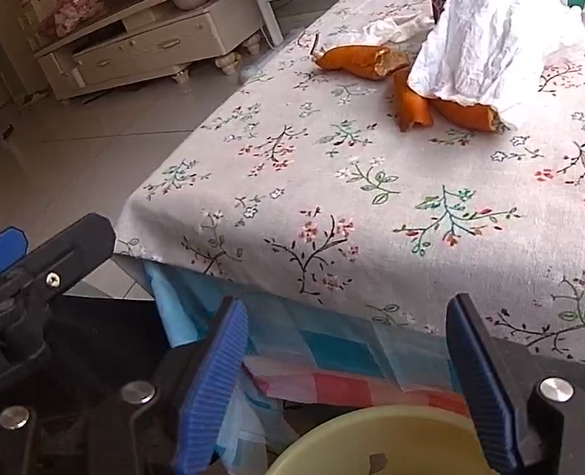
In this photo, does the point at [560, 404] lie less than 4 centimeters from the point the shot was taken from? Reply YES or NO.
NO
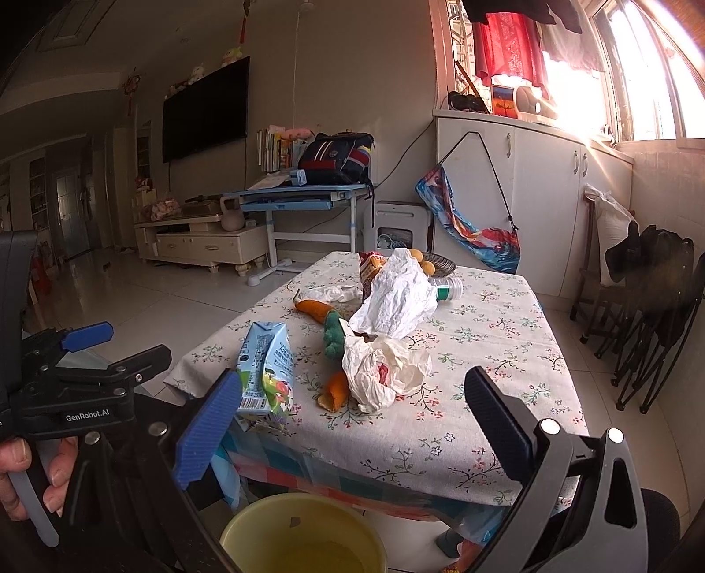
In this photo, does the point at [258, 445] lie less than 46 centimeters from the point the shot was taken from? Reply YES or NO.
YES
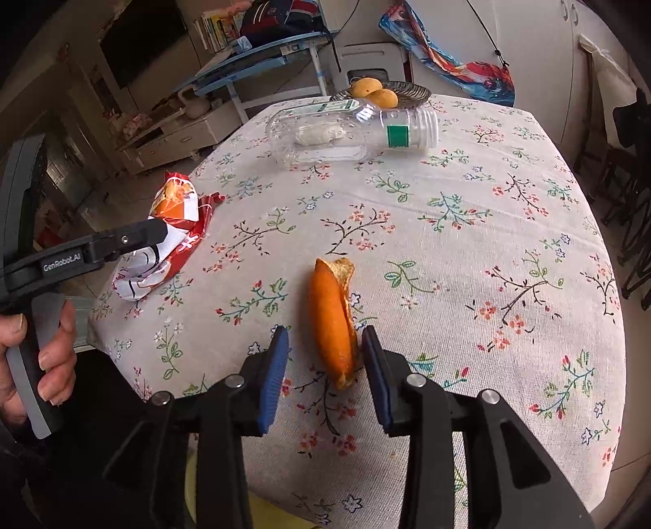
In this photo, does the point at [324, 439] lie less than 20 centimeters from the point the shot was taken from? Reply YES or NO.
YES
